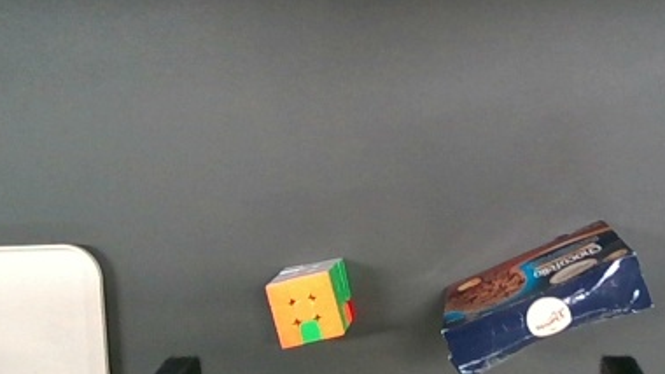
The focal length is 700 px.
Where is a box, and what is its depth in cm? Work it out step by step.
Position in the image: (578, 280)
Endpoints: (443, 335), (637, 259)
Span in pixels = √((637 − 443)² + (335 − 259)²) = 208 px
True span ≈ 15.5 cm
Distance from the camera = focal length × true span / span in pixels = 700 × 15.5 / 208 = 52.2 cm
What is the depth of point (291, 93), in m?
0.625
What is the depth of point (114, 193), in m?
0.638
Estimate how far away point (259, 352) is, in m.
0.642
